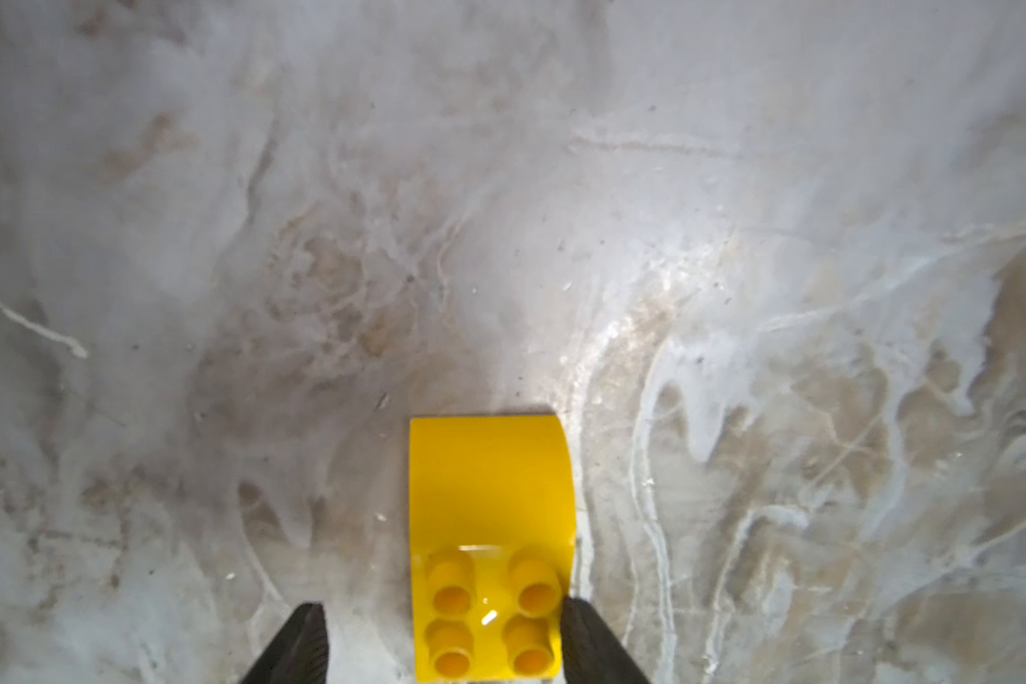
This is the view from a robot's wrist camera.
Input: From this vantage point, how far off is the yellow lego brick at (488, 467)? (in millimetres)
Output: 93 millimetres.
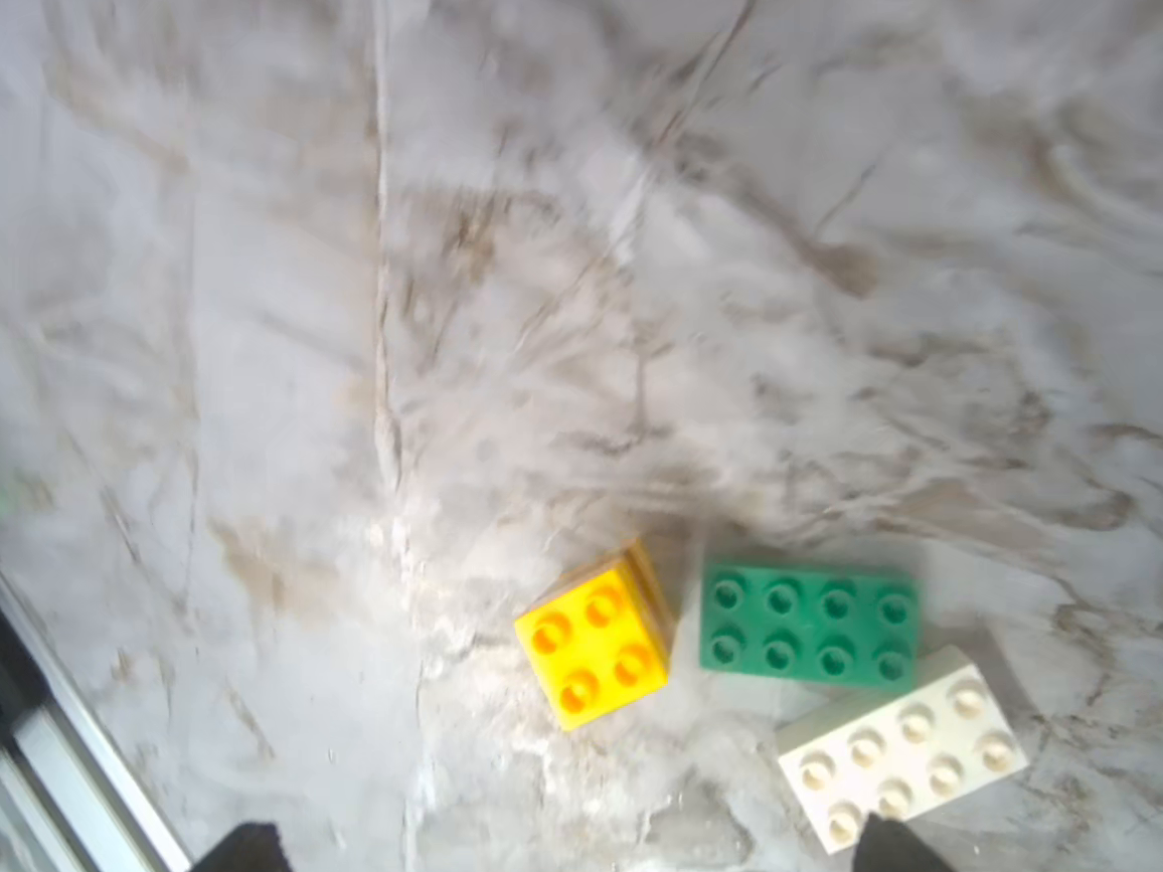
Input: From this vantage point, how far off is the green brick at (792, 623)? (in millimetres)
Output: 208 millimetres.
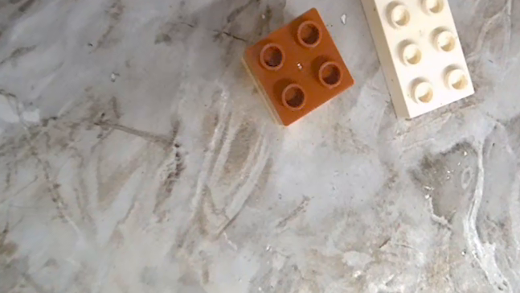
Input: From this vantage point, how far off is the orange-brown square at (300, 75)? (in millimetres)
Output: 207 millimetres.
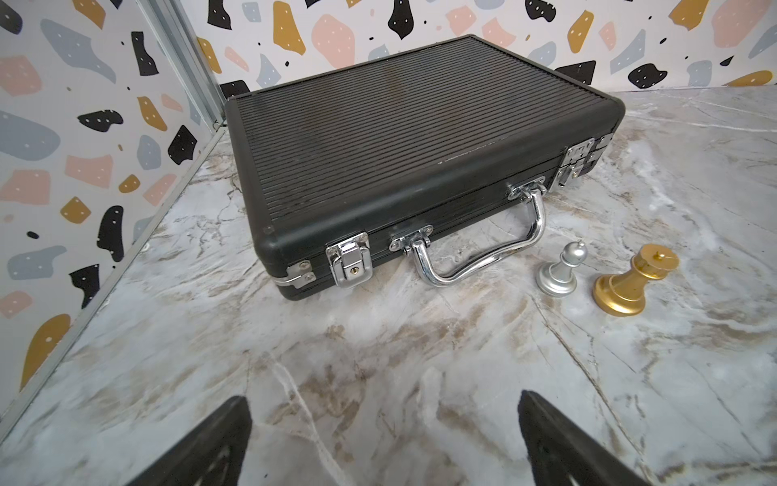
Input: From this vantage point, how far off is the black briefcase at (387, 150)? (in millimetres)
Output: 197 millimetres.
